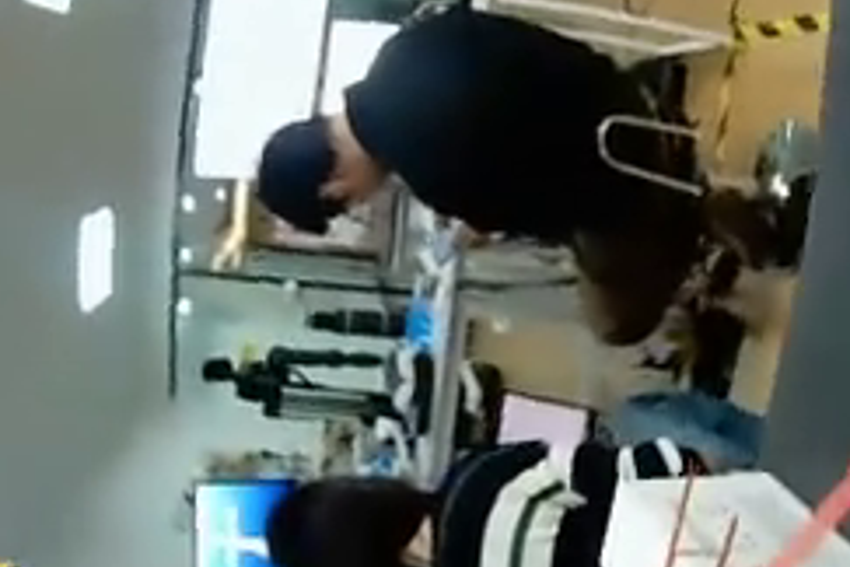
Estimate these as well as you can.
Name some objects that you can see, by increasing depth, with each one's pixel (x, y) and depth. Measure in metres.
computer monitor: [519, 418]; 1.412 m
black tripod: [278, 383]; 4.058 m

